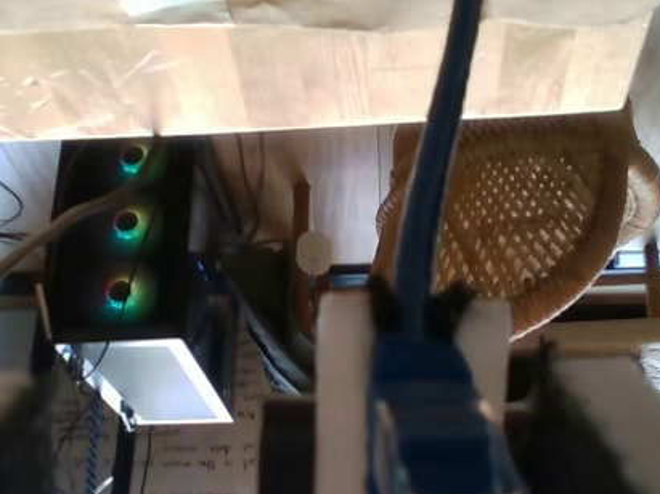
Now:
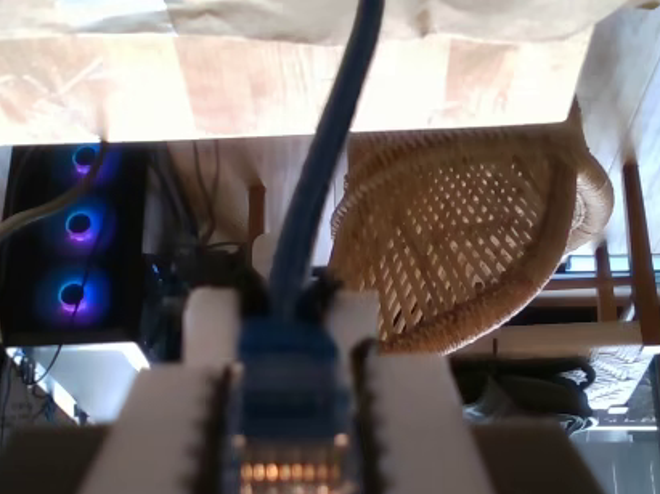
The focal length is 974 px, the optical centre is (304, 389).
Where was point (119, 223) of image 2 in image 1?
[166, 221]
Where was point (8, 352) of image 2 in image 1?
[57, 348]
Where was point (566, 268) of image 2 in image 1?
[614, 264]
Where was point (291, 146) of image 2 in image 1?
[336, 143]
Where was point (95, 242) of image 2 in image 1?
[142, 240]
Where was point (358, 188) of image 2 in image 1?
[405, 183]
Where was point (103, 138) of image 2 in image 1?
[156, 132]
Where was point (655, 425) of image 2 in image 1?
out of view
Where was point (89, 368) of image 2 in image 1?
[135, 364]
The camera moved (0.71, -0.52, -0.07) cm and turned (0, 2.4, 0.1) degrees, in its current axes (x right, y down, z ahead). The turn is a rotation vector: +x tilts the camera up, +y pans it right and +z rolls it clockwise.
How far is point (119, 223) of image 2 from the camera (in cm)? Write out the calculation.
In image 1: (166, 221)
Lens distortion: small
Corrected for the turn = (166, 221) rotated by (0, -2.4, -0.1) degrees = (124, 220)
Disparity in x = 124 - 119 = 5 px, too small to triangulate
Depth by eye: about 168.9 cm
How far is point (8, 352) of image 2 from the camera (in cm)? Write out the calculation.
In image 1: (57, 348)
Lens distortion: small
Corrected for the turn = (57, 348) rotated by (0, -2.4, -0.1) degrees = (13, 348)
Disparity in x = 13 - 8 = 5 px, too small to triangulate
Depth by eye: about 164.7 cm
